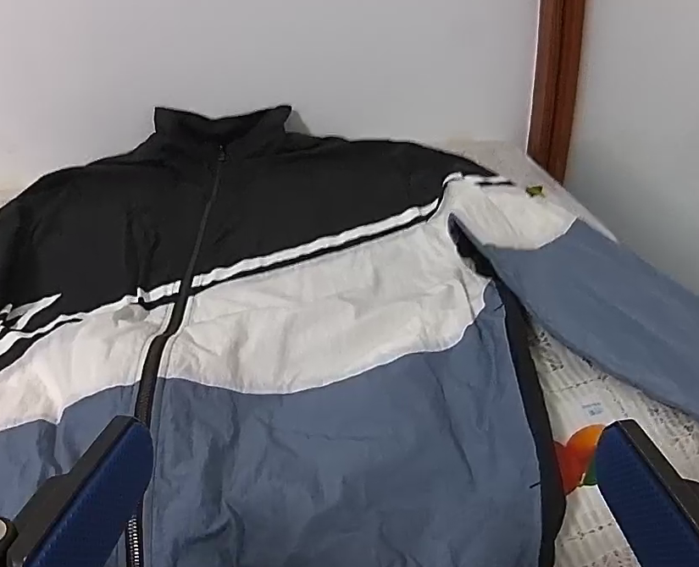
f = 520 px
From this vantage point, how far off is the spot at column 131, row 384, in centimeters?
Looks like 36.0 cm.
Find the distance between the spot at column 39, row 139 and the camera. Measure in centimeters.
Depth: 69.9 cm.
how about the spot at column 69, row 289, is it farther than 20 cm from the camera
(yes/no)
yes
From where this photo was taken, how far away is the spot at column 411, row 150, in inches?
The depth is 27.8 in.
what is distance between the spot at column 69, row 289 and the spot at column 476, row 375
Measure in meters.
Looks like 0.403 m.
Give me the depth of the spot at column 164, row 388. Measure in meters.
I'd estimate 0.358 m.
